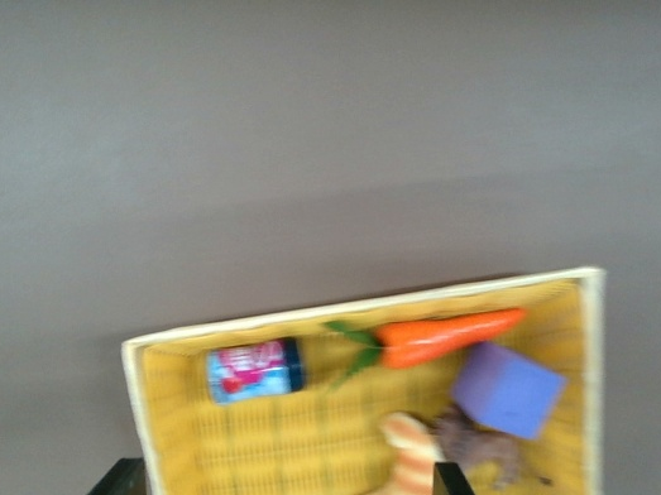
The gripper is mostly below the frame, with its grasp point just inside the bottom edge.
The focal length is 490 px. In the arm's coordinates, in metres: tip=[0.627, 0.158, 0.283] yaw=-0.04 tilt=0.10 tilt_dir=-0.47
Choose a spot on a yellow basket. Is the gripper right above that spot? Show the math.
Yellow basket: pixel (254, 479)
Where the gripper would land: (282, 324)
Error right in the image ≈ -0.030 m
Error up in the image ≈ -0.164 m
Image right, in the arm's axes = (cos(yaw), sin(yaw)) = (cos(-0.04), sin(-0.04)) = (0.999, -0.040)
Image up, in the arm's axes = (-sin(yaw), cos(yaw)) = (0.040, 0.999)
Move = error right × image right + error up × image up = -0.030 × (0.999, -0.040) + (-0.164) × (0.040, 0.999) = (-0.037, -0.163) m
New position = tip + move = (0.627, 0.158) + (-0.037, -0.163) = (0.590, -0.005) m
Distance to move = √((-0.037)² + (-0.163)²) = 0.167 m
Lined up (within 0.02 m)? 0.167 ≥ 0.02, so no
